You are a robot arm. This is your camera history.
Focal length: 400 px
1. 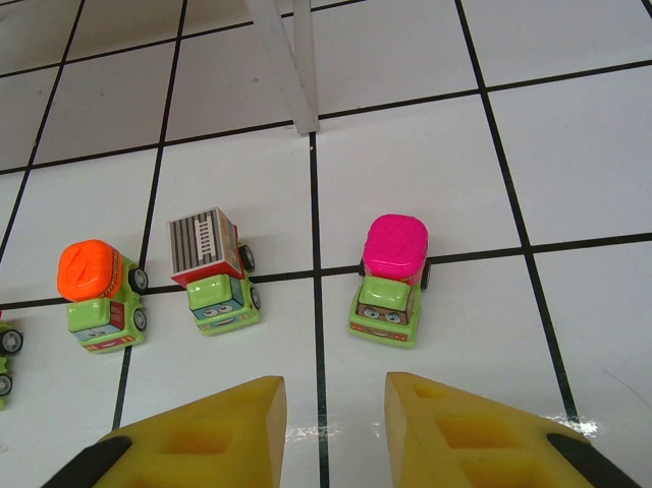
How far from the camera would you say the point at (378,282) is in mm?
162 mm
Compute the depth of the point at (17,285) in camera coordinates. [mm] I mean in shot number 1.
235 mm
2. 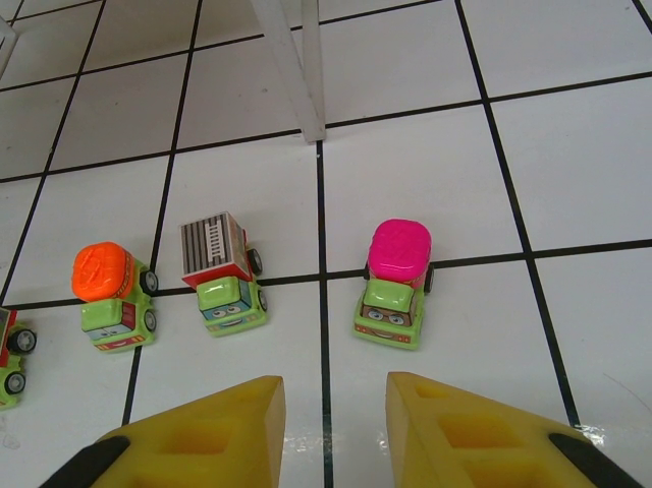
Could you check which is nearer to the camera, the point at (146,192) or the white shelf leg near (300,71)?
The white shelf leg near (300,71)
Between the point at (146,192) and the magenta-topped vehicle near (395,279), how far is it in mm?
176 mm
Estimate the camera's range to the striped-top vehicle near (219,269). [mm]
180 mm
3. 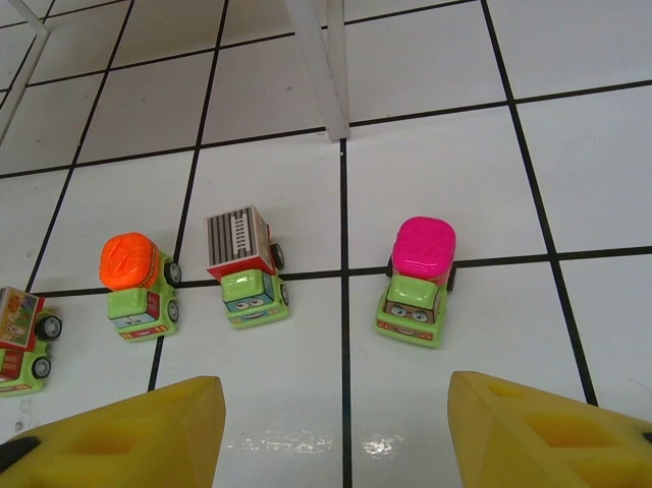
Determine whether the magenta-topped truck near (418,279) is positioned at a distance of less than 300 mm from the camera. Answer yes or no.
Yes
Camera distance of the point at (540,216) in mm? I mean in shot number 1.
192 mm
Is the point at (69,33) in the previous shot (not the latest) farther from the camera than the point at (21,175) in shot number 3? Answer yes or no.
Yes
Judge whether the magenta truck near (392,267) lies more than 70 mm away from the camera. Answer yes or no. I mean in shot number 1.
Yes
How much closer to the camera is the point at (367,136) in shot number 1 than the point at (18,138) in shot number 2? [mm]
77 mm
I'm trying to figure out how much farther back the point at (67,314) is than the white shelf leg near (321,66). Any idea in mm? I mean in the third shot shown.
37 mm
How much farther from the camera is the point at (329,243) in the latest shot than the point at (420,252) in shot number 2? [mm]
50 mm
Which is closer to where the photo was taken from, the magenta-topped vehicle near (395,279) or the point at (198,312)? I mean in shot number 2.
The magenta-topped vehicle near (395,279)
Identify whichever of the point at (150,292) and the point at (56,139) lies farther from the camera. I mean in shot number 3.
The point at (56,139)
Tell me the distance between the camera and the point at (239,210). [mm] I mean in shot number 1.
226 mm
